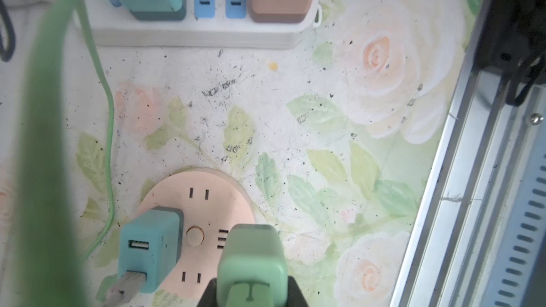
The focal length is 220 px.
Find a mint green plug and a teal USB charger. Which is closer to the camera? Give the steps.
Mint green plug: pixel (251, 273), depth ≈ 7.5 cm
Teal USB charger: pixel (151, 236), depth ≈ 13.1 cm
Depths: 7.5 < 13.1
Answer: mint green plug
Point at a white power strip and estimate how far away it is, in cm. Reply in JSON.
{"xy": [117, 28], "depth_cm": 16.7}
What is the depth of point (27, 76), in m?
0.19
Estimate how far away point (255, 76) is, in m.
0.20
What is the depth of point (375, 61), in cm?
19.9
